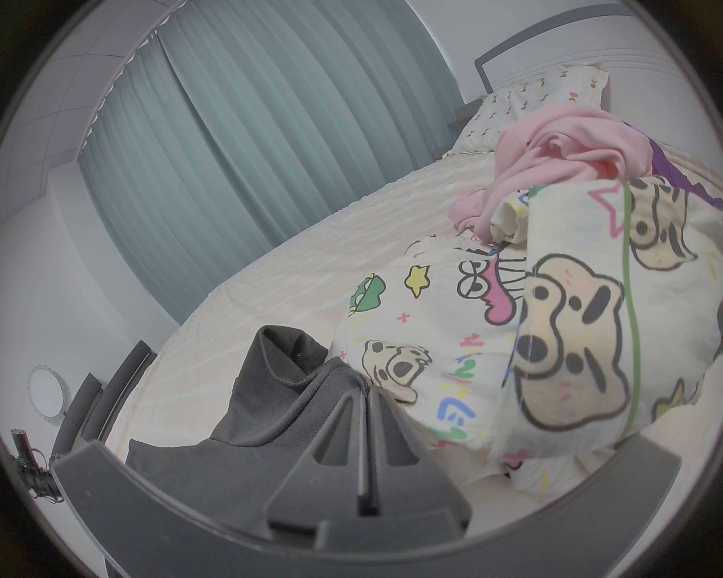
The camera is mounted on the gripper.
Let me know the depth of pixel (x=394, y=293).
0.126 m
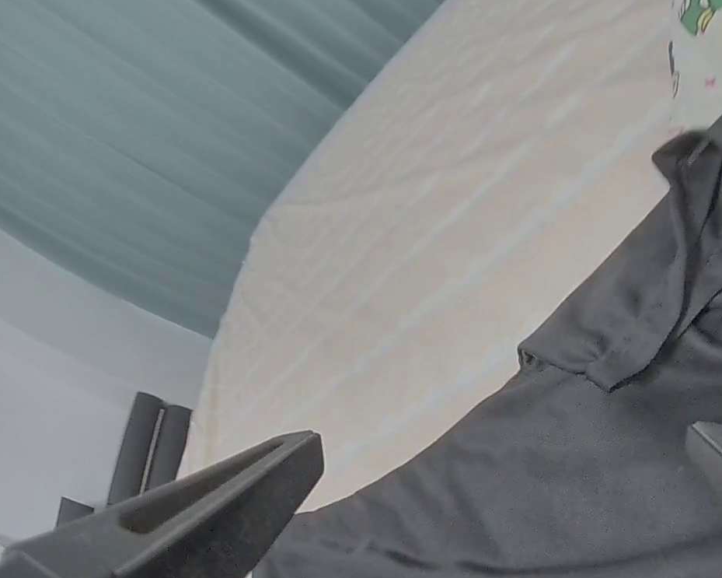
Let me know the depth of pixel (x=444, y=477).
0.223 m
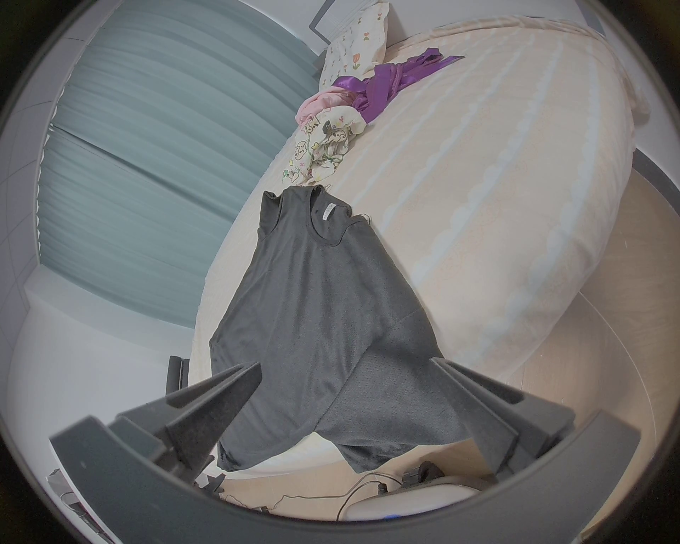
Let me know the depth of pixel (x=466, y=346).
0.111 m
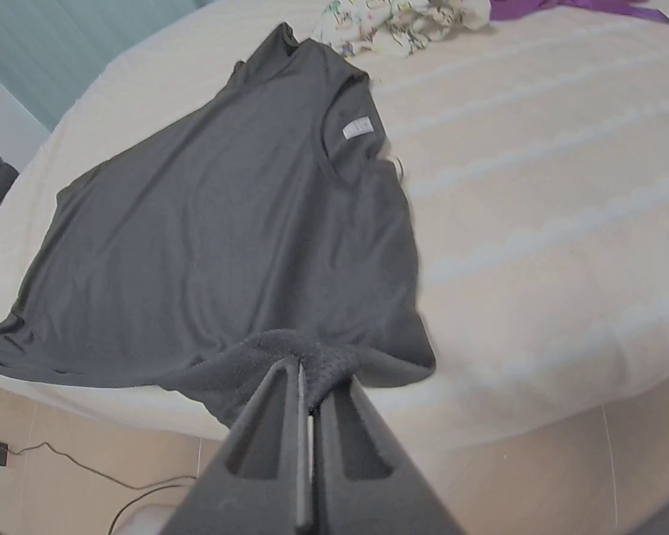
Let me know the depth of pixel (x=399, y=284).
0.217 m
